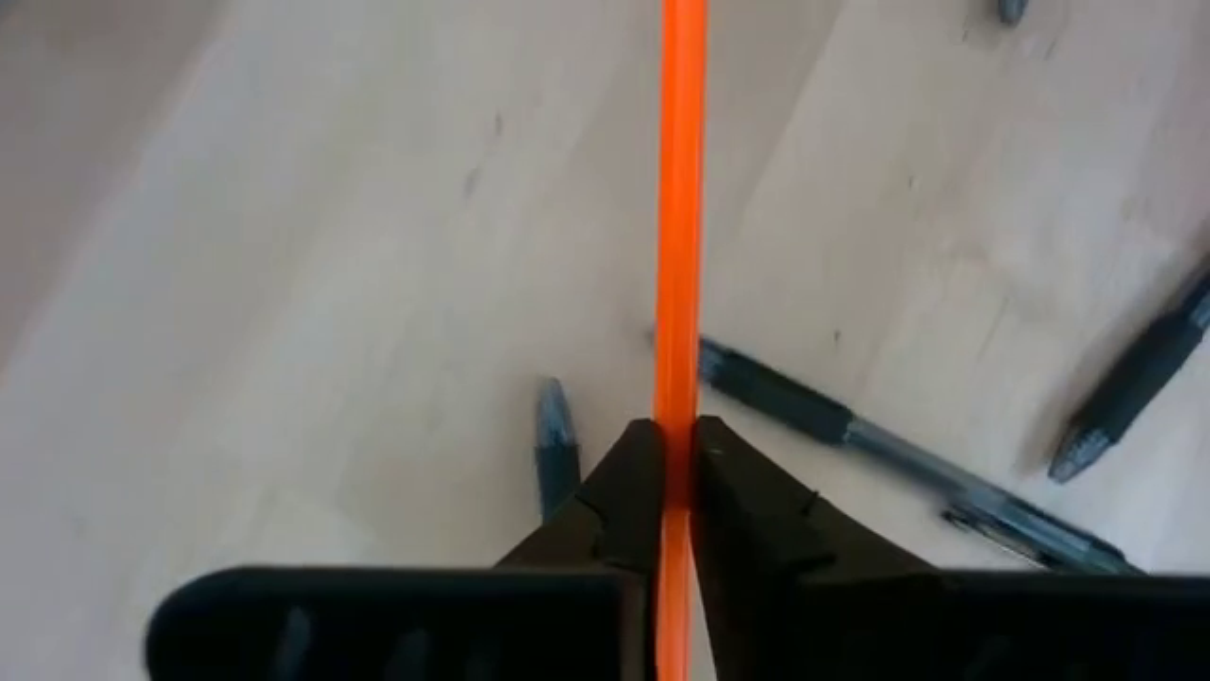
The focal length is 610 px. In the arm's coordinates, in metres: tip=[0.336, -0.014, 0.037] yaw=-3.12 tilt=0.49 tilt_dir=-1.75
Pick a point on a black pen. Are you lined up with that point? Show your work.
Black pen: at (1161, 349)
Where the gripper would land: (633, 446)
Offset right in the picture ≈ 0.140 m
Offset up in the picture ≈ 0.025 m
Picture right, in the arm's axes = (cos(yaw), sin(yaw)) = (cos(-3.12), sin(-3.12)) = (-1.000, -0.022)
Picture up, in the arm's axes = (-sin(yaw), cos(yaw)) = (0.022, -1.000)
Move = offset right * picture right + offset up * picture up = 0.140 * (-1.000, -0.022) + 0.025 * (0.022, -1.000) = (-0.139, -0.028) m
Goal = tip + move = (0.336, -0.014) + (-0.139, -0.028) = (0.197, -0.042) m
Distance to move = sqrt((-0.139)^2 + (-0.028)^2) = 0.142 m
Lined up (within 0.02 m)? 0.142 >= 0.02, so no
